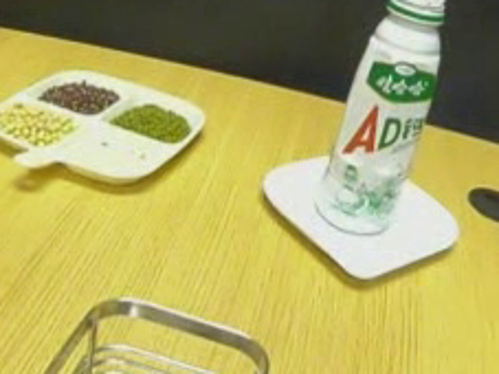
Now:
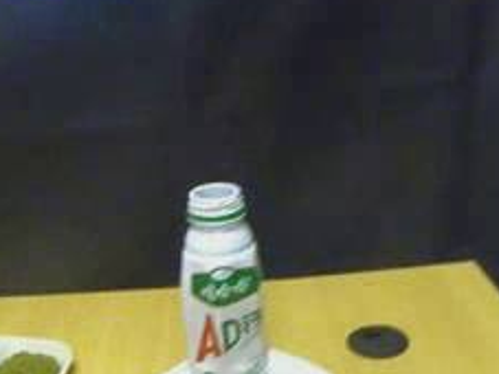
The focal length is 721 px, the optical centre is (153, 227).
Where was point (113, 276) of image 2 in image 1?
[260, 61]
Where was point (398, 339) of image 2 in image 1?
out of view
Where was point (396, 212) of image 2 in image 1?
out of view
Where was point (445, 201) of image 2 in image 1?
out of view
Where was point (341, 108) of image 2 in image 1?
out of view
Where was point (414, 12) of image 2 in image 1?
out of view
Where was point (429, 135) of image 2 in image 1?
out of view
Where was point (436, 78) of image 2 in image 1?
out of view
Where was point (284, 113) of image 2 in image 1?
out of view
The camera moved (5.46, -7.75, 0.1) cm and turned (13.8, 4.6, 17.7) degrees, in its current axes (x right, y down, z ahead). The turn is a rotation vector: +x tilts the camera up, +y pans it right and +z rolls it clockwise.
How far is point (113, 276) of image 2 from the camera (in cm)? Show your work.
Match in image 1: (260, 61)
Lens distortion: too large to triangulate
Depth by eye ≈ 77.2 cm
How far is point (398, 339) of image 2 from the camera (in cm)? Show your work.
Match in image 1: out of view, so can't triangulate
Depth by eye ≈ 61.0 cm
